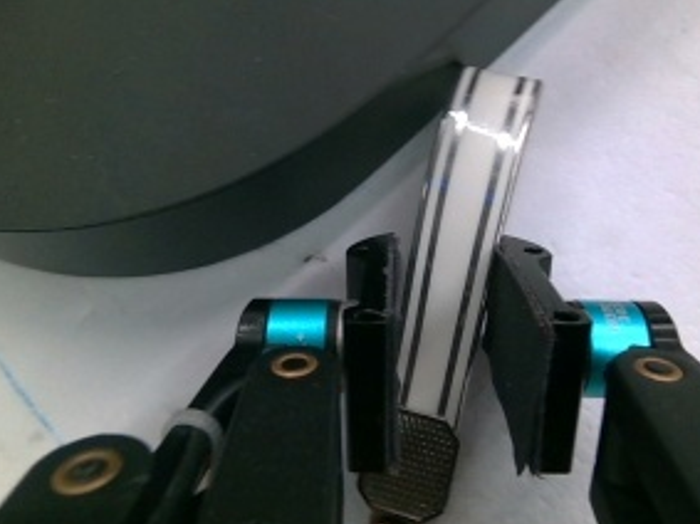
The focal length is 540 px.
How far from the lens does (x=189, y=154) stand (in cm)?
12.5

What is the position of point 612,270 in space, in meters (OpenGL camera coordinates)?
(0.058, -0.002, -0.114)

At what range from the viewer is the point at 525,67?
0.13 metres

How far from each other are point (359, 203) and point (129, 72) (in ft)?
0.21

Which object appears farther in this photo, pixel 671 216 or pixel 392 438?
pixel 671 216

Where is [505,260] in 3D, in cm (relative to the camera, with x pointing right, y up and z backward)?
(2.5, 0.0, -8.5)

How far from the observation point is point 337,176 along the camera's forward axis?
112 mm

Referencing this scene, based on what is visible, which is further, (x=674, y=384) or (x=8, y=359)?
(x=8, y=359)

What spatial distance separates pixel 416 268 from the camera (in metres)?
0.09

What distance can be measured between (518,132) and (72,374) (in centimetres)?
10.5

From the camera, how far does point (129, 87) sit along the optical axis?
0.13 meters

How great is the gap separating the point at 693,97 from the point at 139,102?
135 millimetres

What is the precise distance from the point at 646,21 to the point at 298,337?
0.410 ft

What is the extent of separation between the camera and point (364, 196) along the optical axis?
0.12m

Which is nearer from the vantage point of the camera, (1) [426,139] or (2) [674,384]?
(2) [674,384]

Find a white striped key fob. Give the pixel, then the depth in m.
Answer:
[468,243], 0.090 m

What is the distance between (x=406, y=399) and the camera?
8.8cm

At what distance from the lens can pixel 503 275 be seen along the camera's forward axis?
8.5 centimetres
